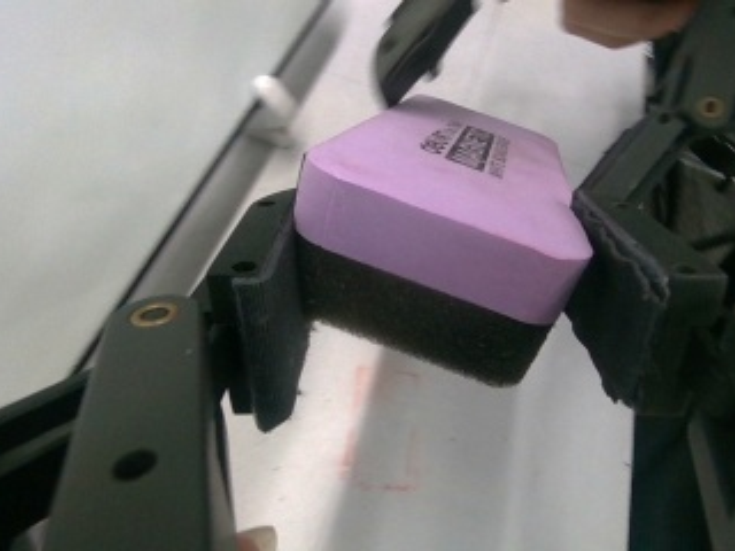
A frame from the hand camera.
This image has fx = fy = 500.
depth difference (the surface at (635,86) farther than the surface at (302,258)) (centimeters) ... 22.0
spatial distance the surface at (658,315) to the purple eraser seen at (442,219) (centimeters) ... 3.6
less depth (the surface at (658,315) vs the surface at (311,109)) ... surface at (658,315)
